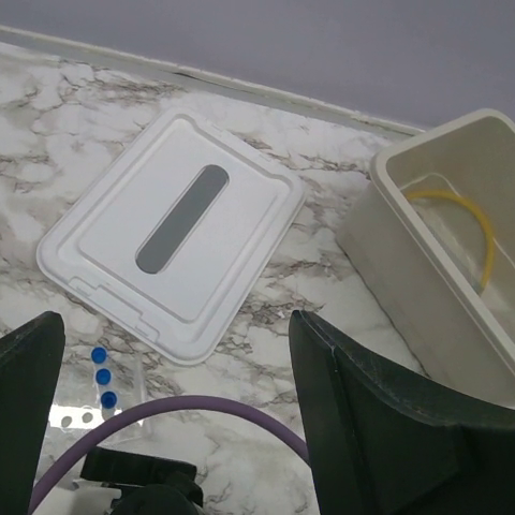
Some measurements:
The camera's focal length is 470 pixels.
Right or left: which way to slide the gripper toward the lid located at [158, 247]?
left
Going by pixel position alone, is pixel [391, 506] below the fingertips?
yes
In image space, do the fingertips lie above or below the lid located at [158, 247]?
below
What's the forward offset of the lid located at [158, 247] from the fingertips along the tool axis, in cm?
26.3 cm
